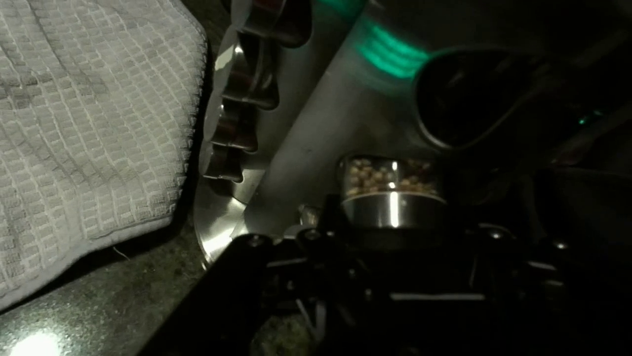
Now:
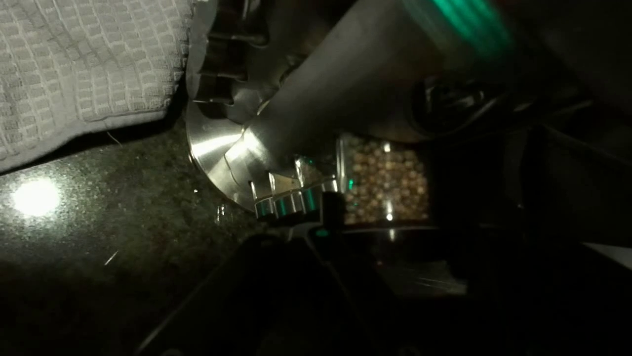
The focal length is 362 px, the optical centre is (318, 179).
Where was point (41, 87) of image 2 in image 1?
[45, 215]
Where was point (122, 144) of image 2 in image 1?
[128, 258]
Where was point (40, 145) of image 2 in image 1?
[43, 273]
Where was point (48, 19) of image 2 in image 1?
[53, 150]
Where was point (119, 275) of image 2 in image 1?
out of view
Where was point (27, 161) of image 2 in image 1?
[28, 294]
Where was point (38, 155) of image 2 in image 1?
[40, 284]
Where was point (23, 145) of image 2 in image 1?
[25, 277]
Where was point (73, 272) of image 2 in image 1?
out of view
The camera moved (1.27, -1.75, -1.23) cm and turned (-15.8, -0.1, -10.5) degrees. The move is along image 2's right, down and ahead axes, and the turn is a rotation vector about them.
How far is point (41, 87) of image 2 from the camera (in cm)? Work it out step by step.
Match in image 1: (45, 215)
Lens distortion: small
Corrected for the turn = (45, 215) rotated by (15.8, 0.1, 10.5) degrees = (45, 63)
Shift in y = 63 - 87 = -24 px
Pixels from centre = 63 - 179 = -116 px
Depth = (focal length * move down - pixels from centre * move ahead) / shift = (362 * (-1.75) - (-116) * (-1.23)) / (-24) = (-633.5 - 142.68) / (-24) = -776.18 / (-24) = 32.3 cm
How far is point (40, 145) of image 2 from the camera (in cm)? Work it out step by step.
Match in image 1: (43, 273)
Lens distortion: small
Corrected for the turn = (43, 273) rotated by (15.8, 0.1, 10.5) degrees = (44, 121)
Shift in y = 121 - 145 = -24 px
Pixels from centre = 121 - 179 = -58 px
Depth = (focal length * move down - pixels from centre * move ahead) / shift = (362 * (-1.75) - (-58) * (-1.23)) / (-24) = (-633.5 - 71.34) / (-24) = -704.84 / (-24) = 29.4 cm
